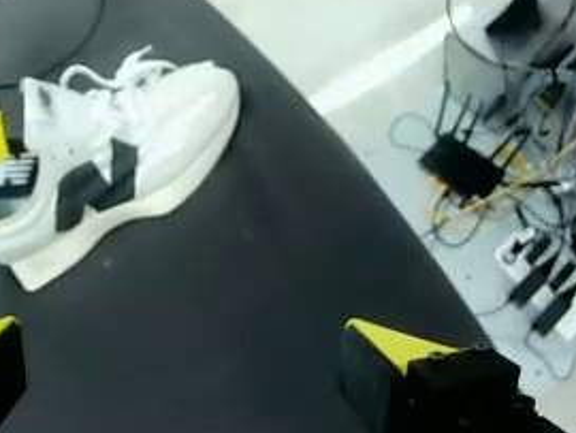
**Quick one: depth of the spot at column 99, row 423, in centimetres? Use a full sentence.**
The spot at column 99, row 423 lies at roughly 30.7cm from the camera.

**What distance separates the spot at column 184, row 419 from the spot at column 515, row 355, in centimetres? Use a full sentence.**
Measured in 3D, the distance from the spot at column 184, row 419 to the spot at column 515, row 355 is 81.3cm.

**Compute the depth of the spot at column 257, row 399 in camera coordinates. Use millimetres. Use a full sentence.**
In camera coordinates, the spot at column 257, row 399 has a depth of 301mm.

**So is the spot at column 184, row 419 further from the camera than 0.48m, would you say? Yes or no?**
No.

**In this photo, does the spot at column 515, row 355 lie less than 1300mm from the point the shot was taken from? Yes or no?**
Yes.

